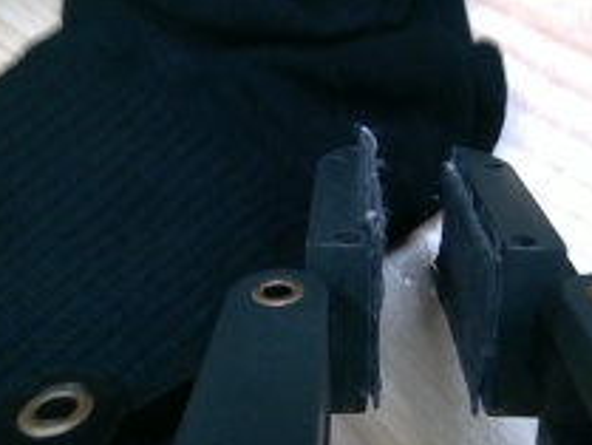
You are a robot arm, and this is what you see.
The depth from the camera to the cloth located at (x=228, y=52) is 12 cm.
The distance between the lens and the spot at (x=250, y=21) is 12 cm.
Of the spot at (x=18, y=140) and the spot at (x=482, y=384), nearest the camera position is the spot at (x=482, y=384).
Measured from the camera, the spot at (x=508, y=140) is 11 cm away.
